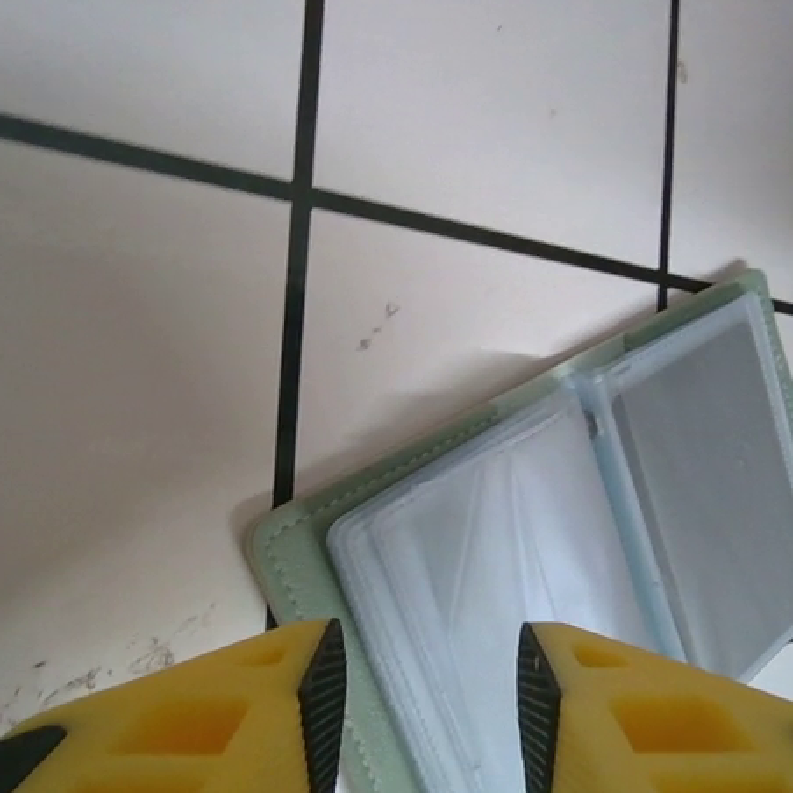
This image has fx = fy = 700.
Tool tip moves 20 cm along its heading. Still short of the sage-green card holder at pixel (625, 497) afterwards?
=> no
How far should the hand move laterally to line up with the sage-green card holder at pixel (625, 497) (centimetres)? Roughly is fine.
=> right 5 cm
